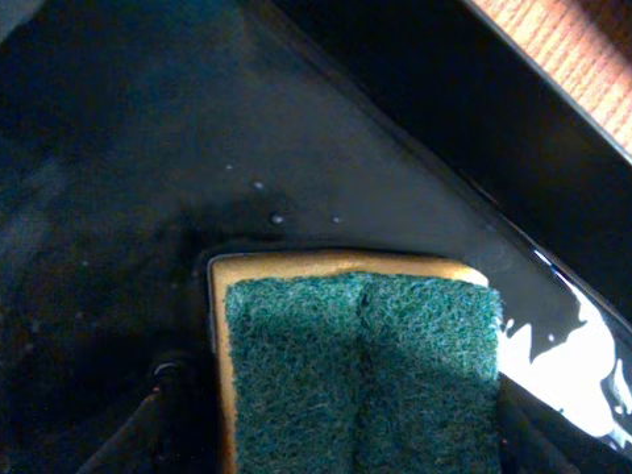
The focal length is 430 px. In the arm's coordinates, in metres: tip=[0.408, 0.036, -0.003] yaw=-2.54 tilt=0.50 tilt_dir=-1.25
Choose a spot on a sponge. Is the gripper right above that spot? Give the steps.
Sponge: at (356, 349)
Spot straight below the gripper: (326, 389)
Offset right in the image: about 0.003 m
Offset up in the image: about 0.013 m
Image right, in the arm's axes = (cos(yaw), sin(yaw)) = (cos(-2.54), sin(-2.54)) = (-0.824, -0.566)
Image up, in the arm's axes = (-sin(yaw), cos(yaw)) = (0.566, -0.824)
Move = offset right * image right + offset up * image up = 0.003 * (-0.824, -0.566) + 0.013 * (0.566, -0.824) = (0.005, -0.012) m
Target = tip + move = (0.408, 0.036) + (0.005, -0.012) = (0.413, 0.024) m
Length of the move = sqrt(0.005^2 + (-0.012)^2) = 0.013 m
Lined up (within 0.02 m)? 0.013 < 0.02, so yes
